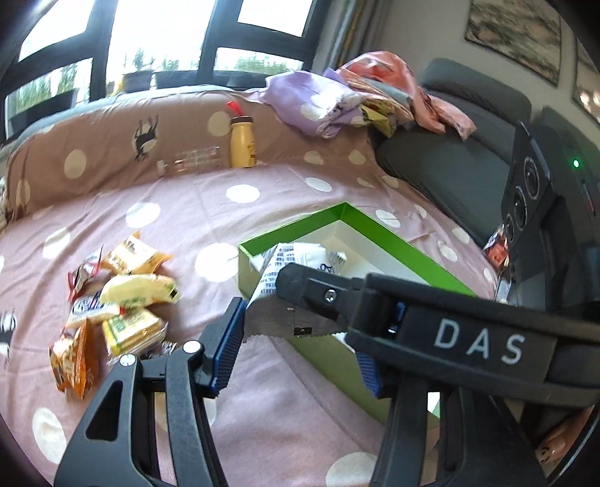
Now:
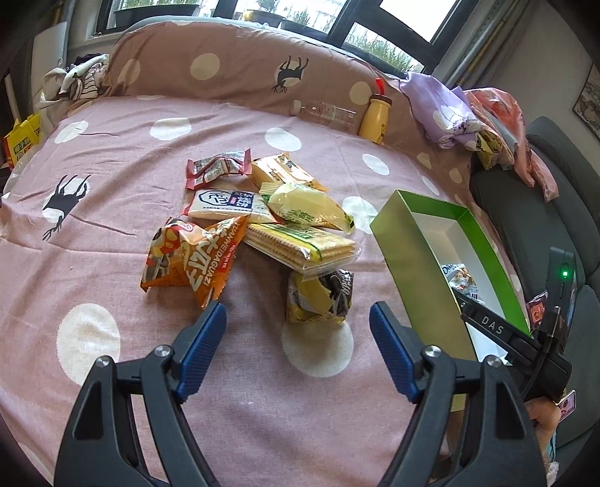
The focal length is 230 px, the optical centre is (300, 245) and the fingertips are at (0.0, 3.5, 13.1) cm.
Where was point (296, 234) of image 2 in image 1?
[118, 327]
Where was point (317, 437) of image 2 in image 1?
out of view
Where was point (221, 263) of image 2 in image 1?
[82, 364]
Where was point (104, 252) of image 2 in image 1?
[36, 369]
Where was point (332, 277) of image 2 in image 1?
[149, 355]
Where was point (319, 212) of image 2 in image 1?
[147, 292]
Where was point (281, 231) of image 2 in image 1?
[112, 326]
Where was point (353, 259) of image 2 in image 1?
[163, 334]
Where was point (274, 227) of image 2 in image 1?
[113, 322]
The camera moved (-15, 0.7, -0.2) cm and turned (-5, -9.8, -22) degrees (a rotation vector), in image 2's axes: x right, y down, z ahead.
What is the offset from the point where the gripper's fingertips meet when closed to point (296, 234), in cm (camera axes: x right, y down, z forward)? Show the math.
In image 1: (118, 327)
Lens distortion: too large to triangulate
Depth: about 18.5 cm
Right of the camera = (x - centre x) * depth / focal length = (296 - 300) * 18.5 / 230 = -0.3 cm
Down from the camera = (y - centre y) * depth / focal length = (234 - 245) * 18.5 / 230 = -0.9 cm
Offset = (right, down, depth) - fingertips = (-0.3, -0.9, 18.5) - (0.0, 3.5, 13.1) = (-0.3, -4.4, 5.4) cm
Between the fingers? no
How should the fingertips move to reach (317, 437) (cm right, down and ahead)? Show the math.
In image 1: out of view, so can't triangulate
Depth: about 13.5 cm
Right of the camera: about 1.4 cm
Down from the camera: about 15.3 cm
Offset = (right, down, depth) - fingertips = (1.4, 15.3, 13.5) - (0.0, 3.5, 13.1) = (1.4, 11.8, 0.4) cm
Between the fingers? no
